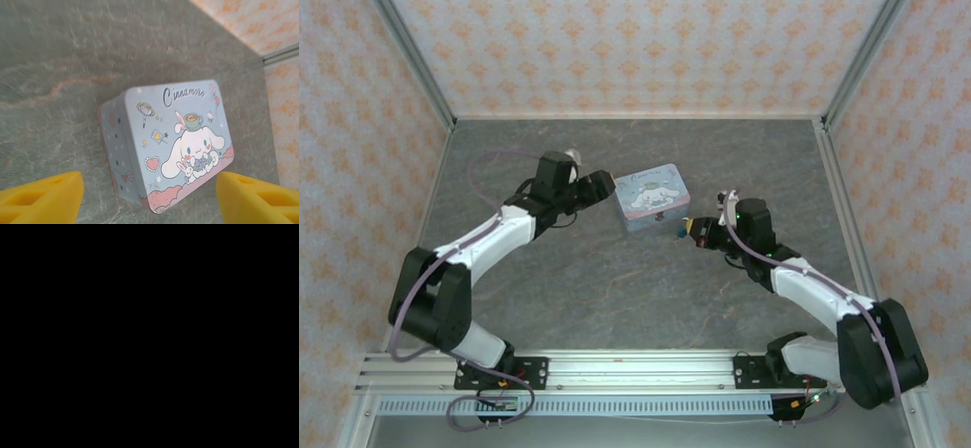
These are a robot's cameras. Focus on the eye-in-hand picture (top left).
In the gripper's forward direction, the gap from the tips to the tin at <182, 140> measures 110 millimeters.
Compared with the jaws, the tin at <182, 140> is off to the right.
